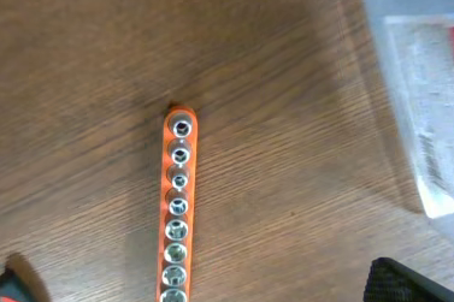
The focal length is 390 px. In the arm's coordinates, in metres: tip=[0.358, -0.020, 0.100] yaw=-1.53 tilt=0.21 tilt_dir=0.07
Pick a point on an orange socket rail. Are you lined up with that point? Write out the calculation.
Orange socket rail: at (181, 125)
Spot straight below the gripper: (184, 165)
Offset right in the picture: about -0.002 m
Offset up in the picture: about 0.019 m
Picture right, in the arm's axes = (cos(yaw), sin(yaw)) = (cos(-1.53), sin(-1.53)) = (0.041, -0.999)
Picture up, in the arm's axes = (-sin(yaw), cos(yaw)) = (0.999, 0.041)
Move = offset right * picture right + offset up * picture up = -0.002 * (0.041, -0.999) + 0.019 * (0.999, 0.041) = (0.019, 0.003) m
New position = tip + move = (0.358, -0.020) + (0.019, 0.003) = (0.377, -0.017) m
Distance to move = sqrt(0.019^2 + 0.003^2) = 0.019 m
Lined up (within 0.02 m)? 0.019 < 0.02, so yes
